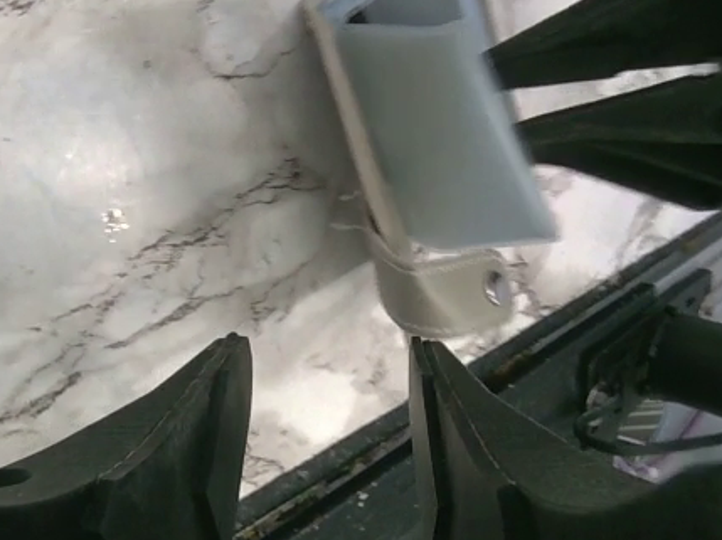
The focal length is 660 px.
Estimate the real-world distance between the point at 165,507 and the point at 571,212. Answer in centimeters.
approximately 31.8 cm
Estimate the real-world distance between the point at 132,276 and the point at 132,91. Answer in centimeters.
approximately 5.3 cm
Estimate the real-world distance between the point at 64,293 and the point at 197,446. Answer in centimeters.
approximately 9.4 cm
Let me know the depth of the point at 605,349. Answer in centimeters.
approximately 42.2 cm
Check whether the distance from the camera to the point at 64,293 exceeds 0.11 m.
yep
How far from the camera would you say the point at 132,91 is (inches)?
approximately 7.1 in
